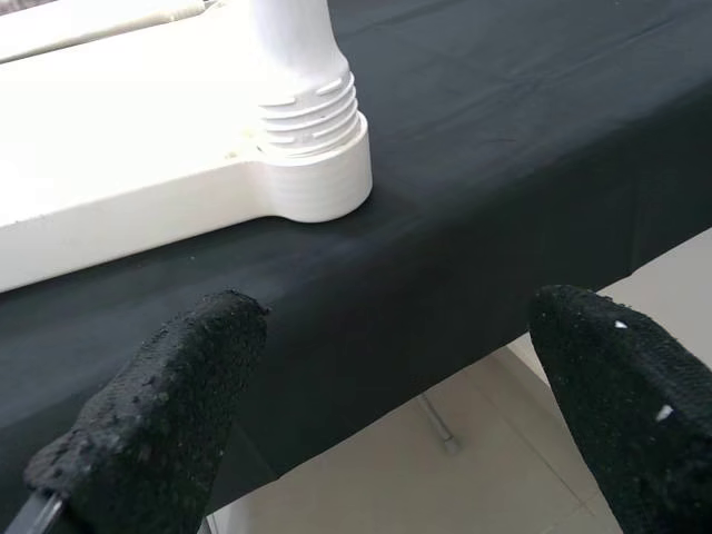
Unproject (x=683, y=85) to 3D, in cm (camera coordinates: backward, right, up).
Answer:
(-25.5, 18.1, 10.3)

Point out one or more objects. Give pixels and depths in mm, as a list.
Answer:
- seated collar (308, 139): 187 mm

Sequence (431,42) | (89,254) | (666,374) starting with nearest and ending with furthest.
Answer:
(666,374) < (89,254) < (431,42)

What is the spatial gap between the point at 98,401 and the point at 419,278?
0.543ft

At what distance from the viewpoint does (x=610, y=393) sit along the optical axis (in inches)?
2.81

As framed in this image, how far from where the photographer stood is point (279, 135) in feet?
0.622

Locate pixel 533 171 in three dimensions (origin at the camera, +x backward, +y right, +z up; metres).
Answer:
(-0.224, 0.085, 0.047)

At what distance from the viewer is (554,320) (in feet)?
0.297

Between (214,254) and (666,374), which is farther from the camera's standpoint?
(214,254)

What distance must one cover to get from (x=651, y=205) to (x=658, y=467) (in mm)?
246

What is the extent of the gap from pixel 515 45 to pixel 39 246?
1.051 ft

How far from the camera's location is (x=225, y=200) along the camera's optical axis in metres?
0.209

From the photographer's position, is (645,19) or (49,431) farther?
(645,19)

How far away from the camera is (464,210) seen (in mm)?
213

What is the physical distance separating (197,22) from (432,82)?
0.772ft

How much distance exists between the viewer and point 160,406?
0.061 metres

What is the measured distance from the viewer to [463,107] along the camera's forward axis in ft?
0.896

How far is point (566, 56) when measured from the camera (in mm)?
301
